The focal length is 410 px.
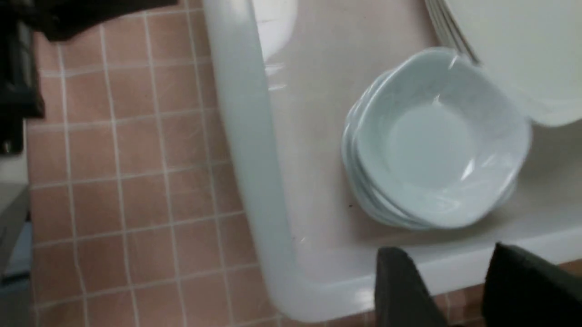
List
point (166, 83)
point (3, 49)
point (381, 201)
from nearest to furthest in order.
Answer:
point (3, 49) → point (381, 201) → point (166, 83)

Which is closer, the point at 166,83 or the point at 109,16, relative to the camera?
the point at 109,16

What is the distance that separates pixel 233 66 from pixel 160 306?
21.0 cm

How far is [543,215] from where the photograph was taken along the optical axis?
38.2 cm

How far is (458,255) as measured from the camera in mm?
234

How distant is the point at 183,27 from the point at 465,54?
254mm

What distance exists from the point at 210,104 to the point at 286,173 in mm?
92

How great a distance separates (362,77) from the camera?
0.395m

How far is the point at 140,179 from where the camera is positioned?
352 millimetres

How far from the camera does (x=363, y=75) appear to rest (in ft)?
1.300

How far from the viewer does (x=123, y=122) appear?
14.10 inches

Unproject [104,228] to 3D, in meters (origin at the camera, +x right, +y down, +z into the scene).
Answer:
(-0.160, 0.047, 0.340)

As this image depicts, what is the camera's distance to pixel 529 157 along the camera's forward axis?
40.5cm

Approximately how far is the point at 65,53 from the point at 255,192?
0.252 meters

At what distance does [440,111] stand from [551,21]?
0.162m

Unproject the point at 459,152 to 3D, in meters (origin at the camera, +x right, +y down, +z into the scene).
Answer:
(0.129, -0.015, 0.336)

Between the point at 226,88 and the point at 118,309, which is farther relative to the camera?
the point at 118,309

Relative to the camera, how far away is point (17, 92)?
198 millimetres

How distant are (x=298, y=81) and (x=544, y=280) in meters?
0.323

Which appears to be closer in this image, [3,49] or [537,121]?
[3,49]

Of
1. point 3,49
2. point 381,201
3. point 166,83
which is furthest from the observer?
point 166,83

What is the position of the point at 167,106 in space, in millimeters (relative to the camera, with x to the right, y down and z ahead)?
(-117, -58, 366)

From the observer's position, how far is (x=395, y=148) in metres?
0.329
